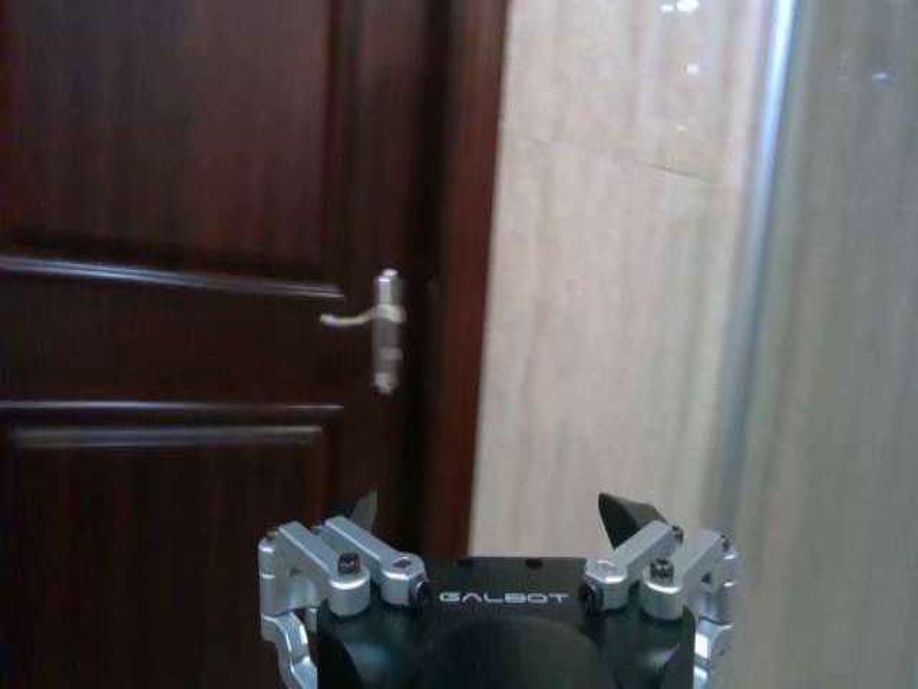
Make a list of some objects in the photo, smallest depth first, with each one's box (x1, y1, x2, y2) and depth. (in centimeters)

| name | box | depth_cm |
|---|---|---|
| dark brown wooden door | [0, 0, 446, 688] | 61.8 |
| silver door handle | [320, 268, 406, 395] | 70.9 |

